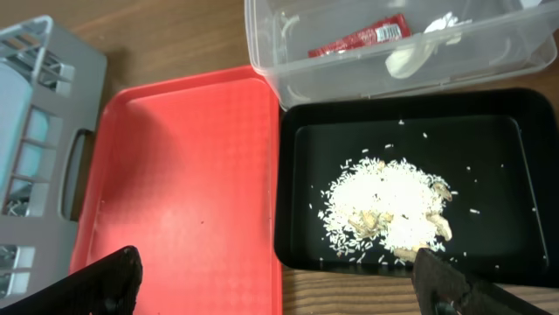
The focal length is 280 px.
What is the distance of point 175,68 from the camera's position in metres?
0.473

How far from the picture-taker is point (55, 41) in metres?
0.435

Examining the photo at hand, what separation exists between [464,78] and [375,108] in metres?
0.112

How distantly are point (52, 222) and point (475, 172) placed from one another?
535mm

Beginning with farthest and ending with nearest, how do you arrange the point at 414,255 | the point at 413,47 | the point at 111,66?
the point at 111,66
the point at 414,255
the point at 413,47

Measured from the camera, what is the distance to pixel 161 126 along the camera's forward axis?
43.6cm

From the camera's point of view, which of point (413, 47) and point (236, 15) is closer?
point (413, 47)

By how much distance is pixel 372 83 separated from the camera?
0.336m

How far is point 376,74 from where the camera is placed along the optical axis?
320mm

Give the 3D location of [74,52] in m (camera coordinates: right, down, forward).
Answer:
(-0.334, -0.173, 0.464)

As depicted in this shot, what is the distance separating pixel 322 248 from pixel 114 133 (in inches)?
14.64

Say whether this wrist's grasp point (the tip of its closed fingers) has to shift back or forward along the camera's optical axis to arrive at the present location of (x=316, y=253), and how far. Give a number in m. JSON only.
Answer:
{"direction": "forward", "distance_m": 0.224}

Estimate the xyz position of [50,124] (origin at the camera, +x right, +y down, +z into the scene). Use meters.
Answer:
(-0.333, -0.047, 0.412)

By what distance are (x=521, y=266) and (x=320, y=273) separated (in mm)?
191

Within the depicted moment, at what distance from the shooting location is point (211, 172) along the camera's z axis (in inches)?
15.23

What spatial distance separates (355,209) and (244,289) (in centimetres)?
15.7

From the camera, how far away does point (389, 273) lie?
0.954ft

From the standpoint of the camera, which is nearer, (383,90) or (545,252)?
(545,252)

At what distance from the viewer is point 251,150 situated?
382 millimetres

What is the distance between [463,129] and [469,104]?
0.029 m

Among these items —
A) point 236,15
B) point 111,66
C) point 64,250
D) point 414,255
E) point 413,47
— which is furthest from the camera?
point 111,66

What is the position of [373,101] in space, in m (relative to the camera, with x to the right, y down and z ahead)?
(0.109, -0.063, 0.319)

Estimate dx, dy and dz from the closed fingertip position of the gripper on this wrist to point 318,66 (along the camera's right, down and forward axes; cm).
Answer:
(4.2, -12.6, 19.0)

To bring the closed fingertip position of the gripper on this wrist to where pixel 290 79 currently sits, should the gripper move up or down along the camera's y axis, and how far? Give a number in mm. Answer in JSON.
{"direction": "up", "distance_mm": 119}

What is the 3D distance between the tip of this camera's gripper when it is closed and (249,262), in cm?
25.8

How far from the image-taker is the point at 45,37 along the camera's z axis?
0.429 m

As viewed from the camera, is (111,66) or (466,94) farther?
(111,66)
